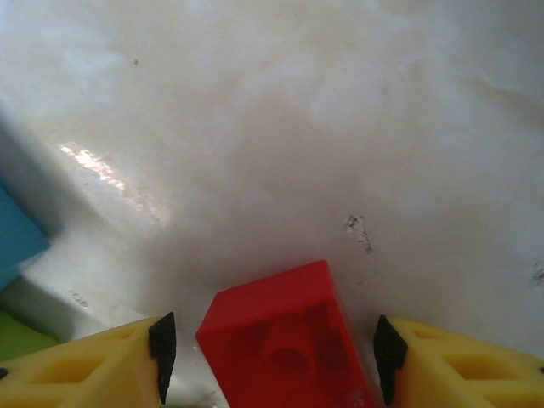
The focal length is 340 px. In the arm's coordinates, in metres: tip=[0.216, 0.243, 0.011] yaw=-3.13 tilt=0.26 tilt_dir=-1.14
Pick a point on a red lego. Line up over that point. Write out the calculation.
Red lego: pixel (272, 324)
Spot straight below the gripper: (274, 333)
Offset right in the picture ≈ 0.001 m
Offset up in the picture ≈ 0.013 m
Picture right, in the arm's axes = (cos(yaw), sin(yaw)) = (cos(-3.13), sin(-3.13)) = (-1.000, -0.012)
Picture up, in the arm's axes = (-sin(yaw), cos(yaw)) = (0.012, -1.000)
Move = offset right × picture right + offset up × picture up = 0.001 × (-1.000, -0.012) + 0.013 × (0.012, -1.000) = (-0.001, -0.013) m
Target = tip + move = (0.216, 0.243) + (-0.001, -0.013) = (0.215, 0.230) m
Distance to move = √((-0.001)² + (-0.013)²) = 0.013 m
Lined up already (within 0.02 m)? 0.013 < 0.02, so yes
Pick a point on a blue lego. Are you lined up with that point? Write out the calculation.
Blue lego: pixel (17, 242)
Spot straight below the gripper: (274, 333)
Offset right in the picture ≈ -0.065 m
Offset up in the picture ≈ 0.028 m
Picture right, in the arm's axes = (cos(yaw), sin(yaw)) = (cos(-3.13), sin(-3.13)) = (-1.000, -0.012)
Picture up, in the arm's axes = (-sin(yaw), cos(yaw)) = (0.012, -1.000)
Move = offset right × picture right + offset up × picture up = -0.065 × (-1.000, -0.012) + 0.028 × (0.012, -1.000) = (0.065, -0.027) m
Target = tip + move = (0.216, 0.243) + (0.065, -0.027) = (0.281, 0.216) m
Distance to move = √(0.065² + (-0.027)²) = 0.070 m
Lined up (within 0.02 m)? 0.070 ≥ 0.02, so no
